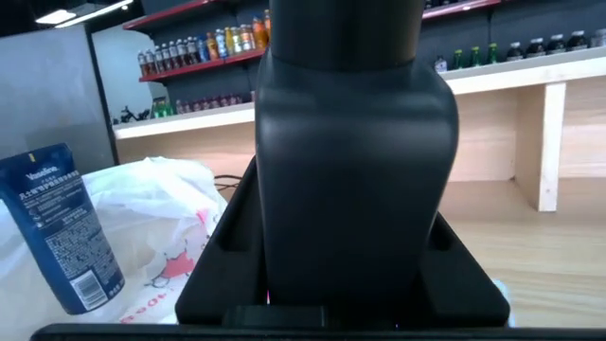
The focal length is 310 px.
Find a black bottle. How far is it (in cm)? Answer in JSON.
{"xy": [355, 142], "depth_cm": 5.2}
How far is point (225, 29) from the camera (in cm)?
200.3
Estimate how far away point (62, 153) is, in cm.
33.2
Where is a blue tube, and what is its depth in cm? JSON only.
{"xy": [61, 236], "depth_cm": 30.2}
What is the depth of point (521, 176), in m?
0.437
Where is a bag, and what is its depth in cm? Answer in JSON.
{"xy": [167, 205], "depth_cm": 41.7}
